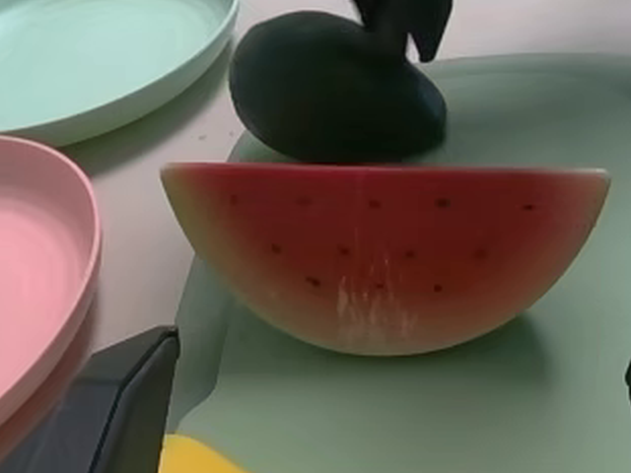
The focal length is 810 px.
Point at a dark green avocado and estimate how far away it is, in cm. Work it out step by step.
Location: (331, 86)
Edge pixels: (230, 87), (435, 87)
Size in pixels = 435 - 230 = 205 px
True size: about 8.3 cm
Distance from the camera = focal length * true size / size in pixels = 810 * 8.3 / 205 = 32.8 cm
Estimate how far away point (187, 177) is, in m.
0.242
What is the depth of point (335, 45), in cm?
31.0
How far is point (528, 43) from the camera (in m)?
0.395
